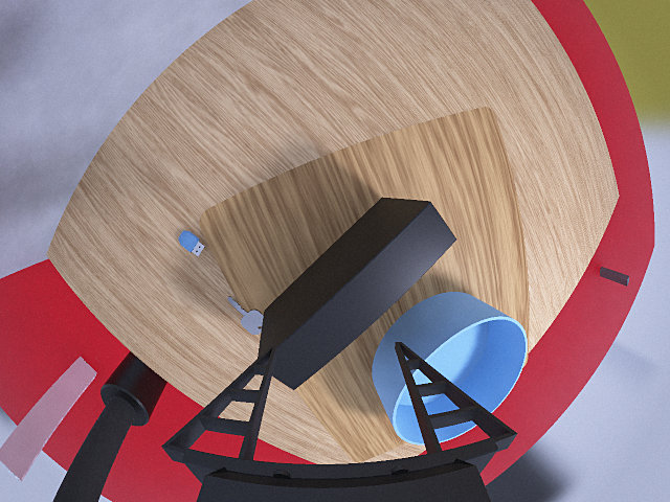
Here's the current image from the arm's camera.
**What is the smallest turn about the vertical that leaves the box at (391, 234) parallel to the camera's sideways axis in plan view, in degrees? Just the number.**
43

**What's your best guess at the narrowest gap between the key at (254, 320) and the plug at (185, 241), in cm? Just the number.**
5.6

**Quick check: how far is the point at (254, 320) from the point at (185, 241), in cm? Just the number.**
11.7

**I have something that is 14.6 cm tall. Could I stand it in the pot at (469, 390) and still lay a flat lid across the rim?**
no

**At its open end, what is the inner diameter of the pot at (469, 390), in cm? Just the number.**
20.0

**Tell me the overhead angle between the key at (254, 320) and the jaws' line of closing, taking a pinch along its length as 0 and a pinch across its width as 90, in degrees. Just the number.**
52

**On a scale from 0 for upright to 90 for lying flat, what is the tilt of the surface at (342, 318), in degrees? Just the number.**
90

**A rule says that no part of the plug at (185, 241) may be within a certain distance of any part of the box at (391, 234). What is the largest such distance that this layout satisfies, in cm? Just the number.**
9.4

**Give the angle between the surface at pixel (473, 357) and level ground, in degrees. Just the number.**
1

